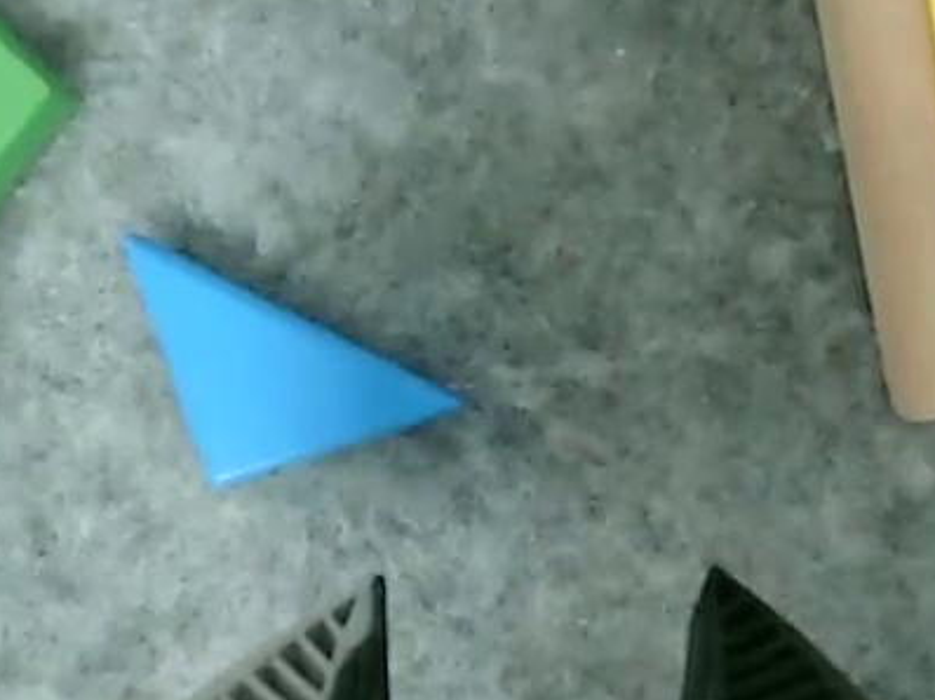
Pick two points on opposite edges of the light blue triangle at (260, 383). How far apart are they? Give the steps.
Actual span ≈ 2.4 cm
Edges: (211, 480), (296, 313)
Span in the image = sqrt((296 - 211)^2 + (480 - 313)^2) = 187 px
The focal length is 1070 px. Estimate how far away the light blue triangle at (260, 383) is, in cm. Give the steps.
Distance from the camera = focal length * actual span / span in the image = 1070 * 2.4 / 187 = 13.7 cm
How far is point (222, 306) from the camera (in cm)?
13.2
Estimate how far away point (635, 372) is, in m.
0.139
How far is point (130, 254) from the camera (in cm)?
13.1
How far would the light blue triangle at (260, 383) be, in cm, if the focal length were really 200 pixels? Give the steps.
Distance from the camera = focal length * actual span / span in the image = 200 * 2.4 / 187 = 2.6 cm
